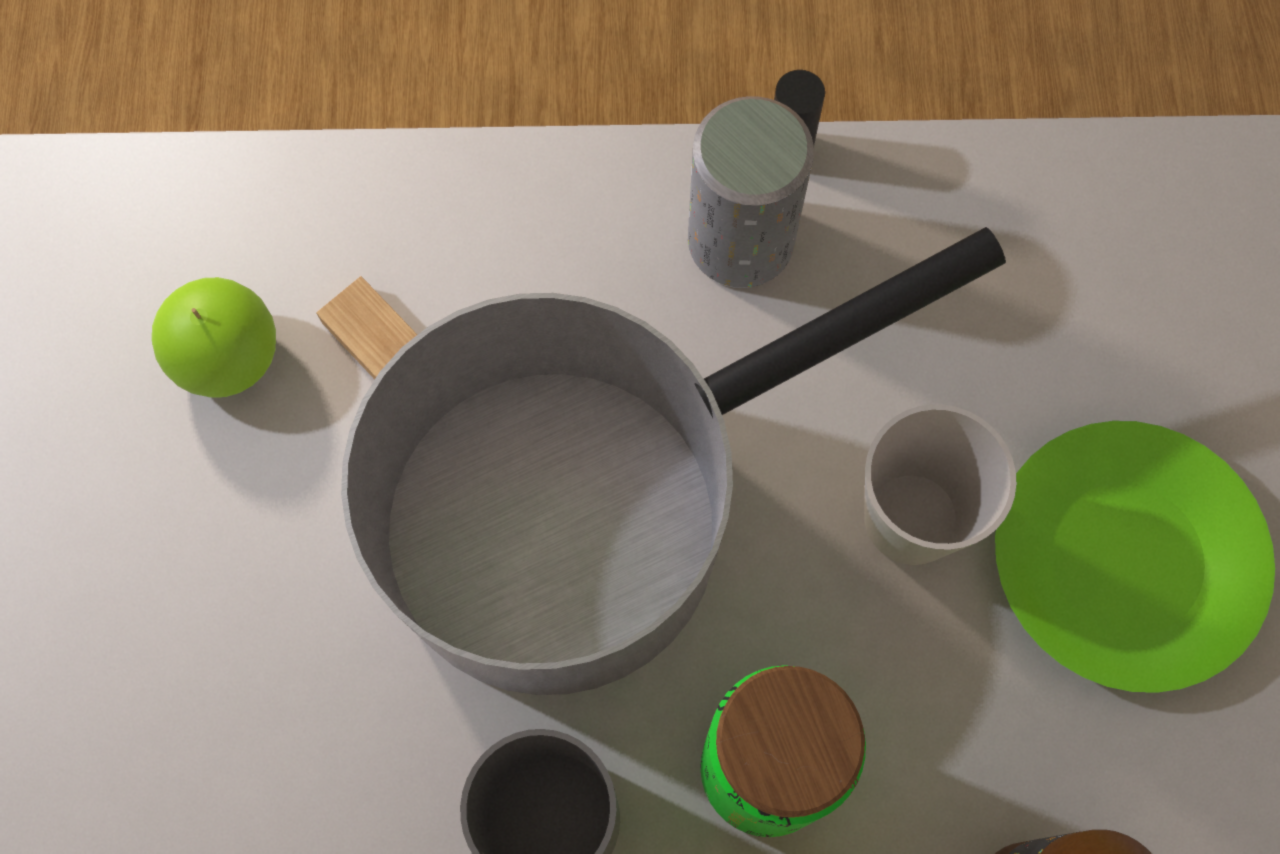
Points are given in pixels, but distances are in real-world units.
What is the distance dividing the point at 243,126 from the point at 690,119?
0.502 meters

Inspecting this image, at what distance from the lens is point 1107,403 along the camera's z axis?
2.931 ft

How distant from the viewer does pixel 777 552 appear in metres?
0.867

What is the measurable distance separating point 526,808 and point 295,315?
12.93 inches

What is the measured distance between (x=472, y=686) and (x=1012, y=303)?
0.397m

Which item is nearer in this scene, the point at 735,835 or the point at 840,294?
the point at 735,835

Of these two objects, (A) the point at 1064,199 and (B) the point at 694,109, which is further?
(B) the point at 694,109

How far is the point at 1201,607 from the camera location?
0.849 meters

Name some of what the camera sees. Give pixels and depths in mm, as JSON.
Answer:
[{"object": "block", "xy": [366, 325], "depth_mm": 892}, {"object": "pot", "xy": [570, 473], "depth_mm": 878}]

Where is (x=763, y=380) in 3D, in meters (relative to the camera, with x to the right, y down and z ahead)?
(0.064, -0.024, 0.775)

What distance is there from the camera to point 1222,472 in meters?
0.862

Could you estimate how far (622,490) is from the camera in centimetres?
87.4

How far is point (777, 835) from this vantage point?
2.618 feet

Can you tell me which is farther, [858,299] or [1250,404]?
[1250,404]

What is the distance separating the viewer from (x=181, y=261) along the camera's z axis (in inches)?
36.43

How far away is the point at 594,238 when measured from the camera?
3.046 feet

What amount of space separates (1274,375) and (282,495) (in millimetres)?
596

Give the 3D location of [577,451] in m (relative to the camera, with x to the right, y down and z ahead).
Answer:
(-0.037, 0.014, 0.882)
